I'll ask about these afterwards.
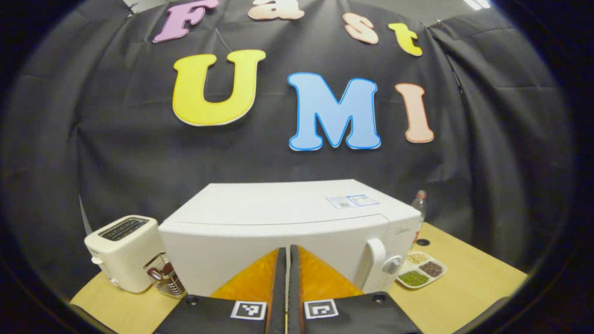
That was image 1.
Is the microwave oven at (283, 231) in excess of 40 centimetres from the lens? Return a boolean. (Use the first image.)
False

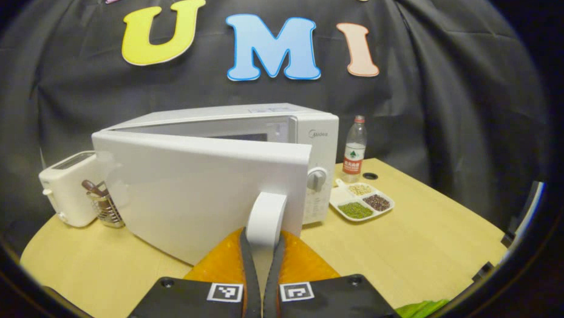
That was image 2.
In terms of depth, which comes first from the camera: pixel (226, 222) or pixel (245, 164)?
Pixel (245, 164).

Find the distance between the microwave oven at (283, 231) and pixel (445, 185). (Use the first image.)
94 centimetres.

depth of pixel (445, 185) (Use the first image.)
76 centimetres.

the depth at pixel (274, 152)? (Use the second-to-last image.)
64 centimetres.

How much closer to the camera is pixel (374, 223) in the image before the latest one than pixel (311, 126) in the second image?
5 centimetres.

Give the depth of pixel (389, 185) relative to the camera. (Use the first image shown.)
73 centimetres.

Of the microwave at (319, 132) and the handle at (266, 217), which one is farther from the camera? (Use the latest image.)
The microwave.

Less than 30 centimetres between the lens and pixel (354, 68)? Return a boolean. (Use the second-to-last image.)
False

